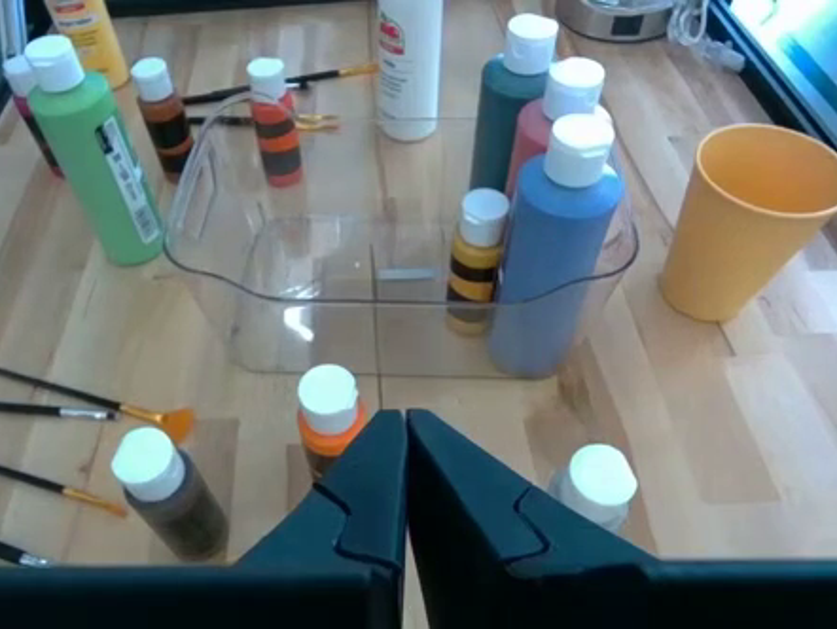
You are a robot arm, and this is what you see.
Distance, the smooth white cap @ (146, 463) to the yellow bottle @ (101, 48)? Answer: around 50.1 cm
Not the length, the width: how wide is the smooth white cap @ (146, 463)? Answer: around 3.1 cm
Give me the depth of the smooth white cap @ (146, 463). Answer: around 26.2 cm
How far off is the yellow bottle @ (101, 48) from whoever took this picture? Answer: around 59.7 cm
